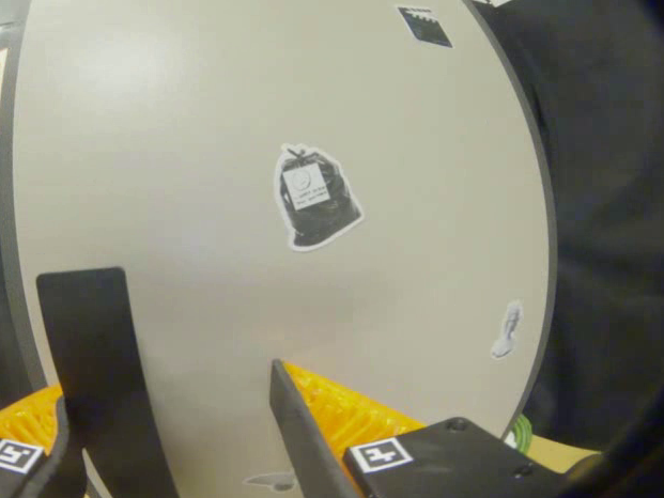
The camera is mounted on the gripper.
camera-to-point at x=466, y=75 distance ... 21.5 centimeters
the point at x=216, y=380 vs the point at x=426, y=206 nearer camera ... the point at x=216, y=380
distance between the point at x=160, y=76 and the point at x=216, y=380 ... 15.9 centimeters
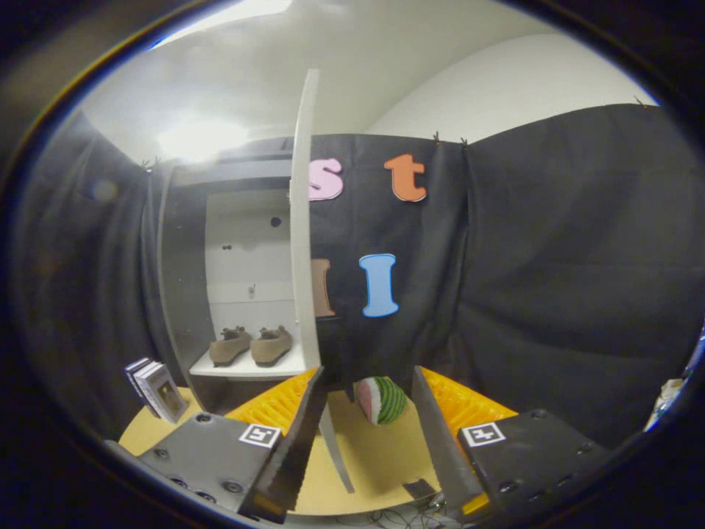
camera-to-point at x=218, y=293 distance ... 74.6 centimeters
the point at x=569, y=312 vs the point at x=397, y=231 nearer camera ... the point at x=569, y=312
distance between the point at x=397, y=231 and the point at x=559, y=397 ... 106.9 centimeters
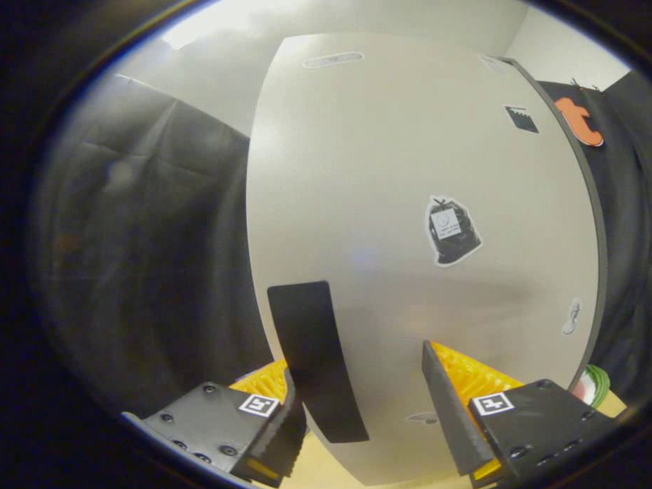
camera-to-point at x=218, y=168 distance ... 82.7 centimeters
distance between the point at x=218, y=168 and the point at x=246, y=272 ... 48.9 centimeters
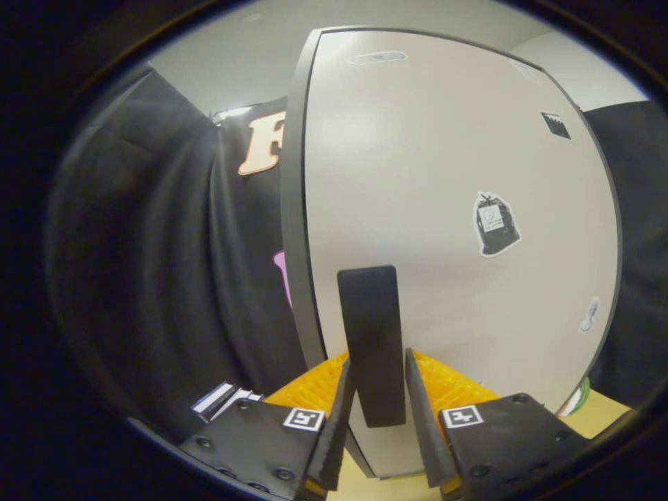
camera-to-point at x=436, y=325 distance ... 13.5 centimeters
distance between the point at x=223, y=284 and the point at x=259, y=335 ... 23.0 centimeters
